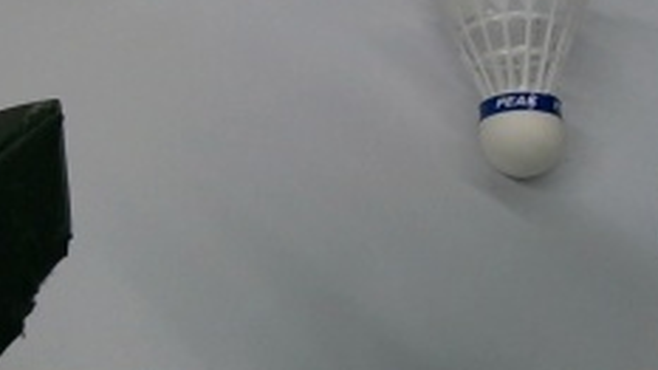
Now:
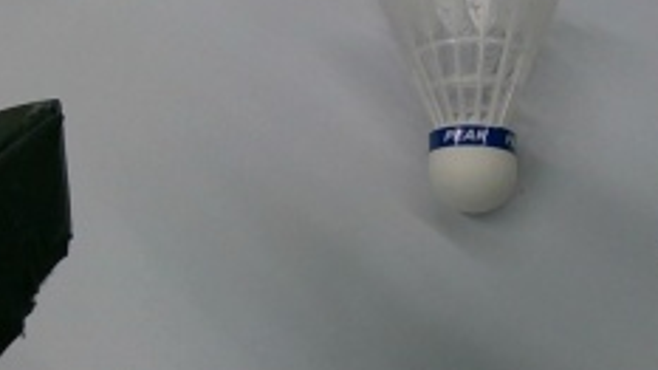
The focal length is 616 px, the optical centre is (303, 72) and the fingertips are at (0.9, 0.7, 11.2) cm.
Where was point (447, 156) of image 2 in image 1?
[498, 122]
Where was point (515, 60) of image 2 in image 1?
[559, 34]
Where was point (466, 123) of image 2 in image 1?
[516, 91]
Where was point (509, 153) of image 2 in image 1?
[557, 118]
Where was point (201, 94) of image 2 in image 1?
[248, 83]
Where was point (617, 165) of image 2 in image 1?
[651, 137]
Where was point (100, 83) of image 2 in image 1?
[145, 77]
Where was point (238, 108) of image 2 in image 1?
[287, 94]
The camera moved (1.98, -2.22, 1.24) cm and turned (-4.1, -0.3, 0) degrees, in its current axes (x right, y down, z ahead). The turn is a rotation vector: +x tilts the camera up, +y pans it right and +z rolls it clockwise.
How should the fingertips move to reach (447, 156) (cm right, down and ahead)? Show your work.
Match in image 1: (498, 122)
Lens distortion: small
Corrected for the turn = (498, 122) rotated by (4.1, 0.3, 0) degrees = (501, 78)
Shift in y = 78 - 156 = -78 px
Pixels from centre = 78 - 72 = 6 px
Depth = (focal length × move down - pixels from centre × move ahead) / shift = (616 × (-2.22) - 6 × 1.24) / (-78) = (-1367.52 - 7.44) / (-78) = -1374.96 / (-78) = 17.6 cm
Right of the camera = (x - centre x) × depth / focal length = (447 - 303) × 17.6 / 616 = 4.1 cm
Down from the camera = (y - centre y) × depth / focal length = (156 - 72) × 17.6 / 616 = 2.4 cm
Offset = (right, down, depth) - fingertips = (4.1, 2.4, 17.6) - (0.9, 0.7, 11.2) = (3.2, 1.7, 6.4) cm
Would the fingertips close on that exact spot? no
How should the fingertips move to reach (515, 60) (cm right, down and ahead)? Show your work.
Match in image 1: (559, 34)
Lens distortion: small
Corrected for the turn = (559, 34) rotated by (4.1, 0.3, 0) degrees = (565, -11)
Shift in y = -11 - 60 = -71 px
Pixels from centre = -11 - 72 = -83 px
Depth = (focal length × move down - pixels from centre × move ahead) / shift = (616 × (-2.22) - (-83) × 1.24) / (-71) = (-1367.52 - (-102.92)) / (-71) = -1264.6 / (-71) = 17.8 cm
Right of the camera = (x - centre x) × depth / focal length = (515 - 303) × 17.8 / 616 = 6.1 cm
Down from the camera = (y - centre y) × depth / focal length = (60 - 72) × 17.8 / 616 = -0.3 cm
Offset = (right, down, depth) - fingertips = (6.1, -0.3, 17.8) - (0.9, 0.7, 11.2) = (5.2, -1.0, 6.6) cm
Would the fingertips close on that exact spot? no
